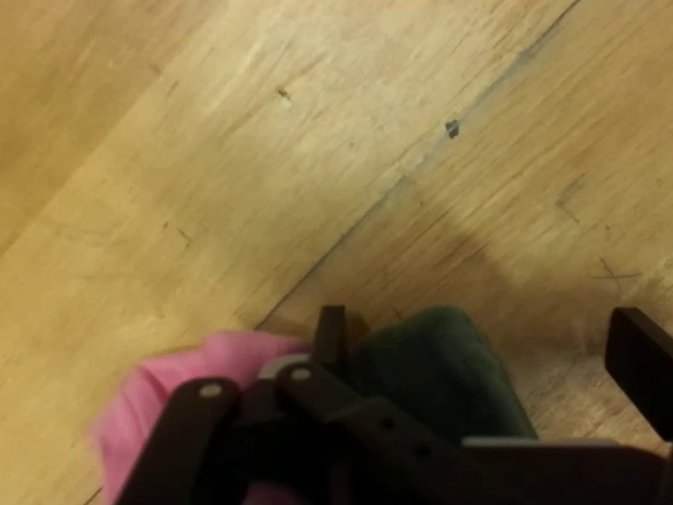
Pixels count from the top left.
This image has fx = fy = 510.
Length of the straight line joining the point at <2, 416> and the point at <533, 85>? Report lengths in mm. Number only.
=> 210
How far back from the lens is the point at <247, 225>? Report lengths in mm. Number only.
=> 170
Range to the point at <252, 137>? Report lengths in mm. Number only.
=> 166
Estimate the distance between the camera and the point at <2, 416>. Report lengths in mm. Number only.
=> 191
